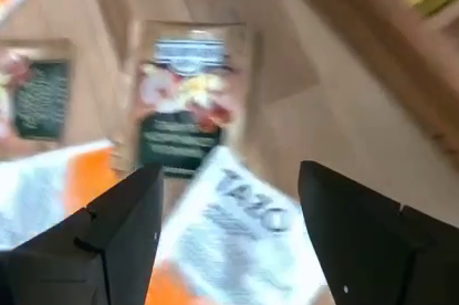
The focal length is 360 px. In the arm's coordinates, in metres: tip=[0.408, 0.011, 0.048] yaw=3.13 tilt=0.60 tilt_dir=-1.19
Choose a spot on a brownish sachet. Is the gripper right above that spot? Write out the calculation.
Brownish sachet: at (9, 79)
Going straight down, the gripper lands at: (257, 175)
Error right in the image ~ -0.130 m
Error up in the image ~ 0.051 m
Image right, in the arm's axes = (cos(yaw), sin(yaw)) = (cos(3.13), sin(3.13)) = (-1.000, 0.012)
Image up, in the arm's axes = (-sin(yaw), cos(yaw)) = (-0.012, -1.000)
Move = error right * image right + error up * image up = -0.130 * (-1.000, 0.012) + 0.051 * (-0.012, -1.000) = (0.129, -0.053) m
Target = tip + move = (0.408, 0.011) + (0.129, -0.053) = (0.537, -0.042) m
Distance to move = sqrt(0.129**2 + (-0.053)**2) = 0.139 m
Lined up (within 0.02 m)? 0.139 >= 0.02, so no
